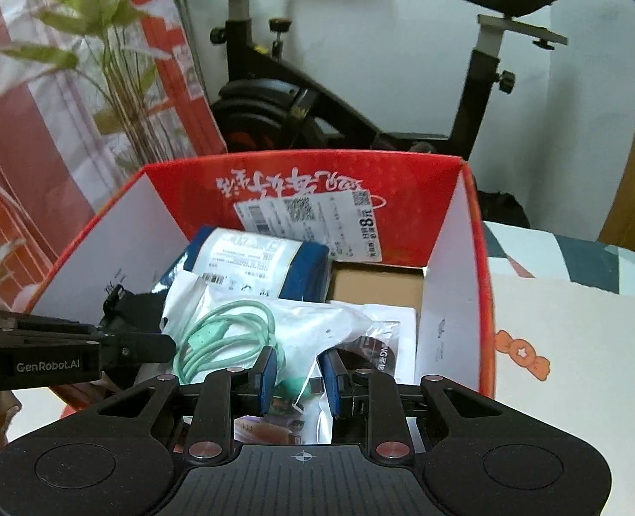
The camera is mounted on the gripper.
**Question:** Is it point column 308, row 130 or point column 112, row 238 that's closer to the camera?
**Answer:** Point column 112, row 238.

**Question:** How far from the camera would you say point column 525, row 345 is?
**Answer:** 22.5 cm.

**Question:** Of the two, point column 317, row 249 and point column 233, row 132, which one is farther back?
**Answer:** Point column 233, row 132.

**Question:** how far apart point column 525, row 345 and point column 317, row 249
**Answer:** 20.3 cm.

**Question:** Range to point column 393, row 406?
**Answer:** 7.7 cm.

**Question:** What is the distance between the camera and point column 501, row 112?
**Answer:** 79.4 cm.

